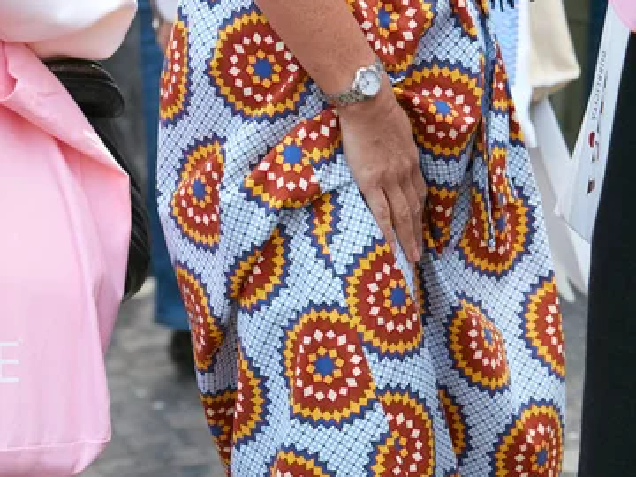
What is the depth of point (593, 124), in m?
4.118
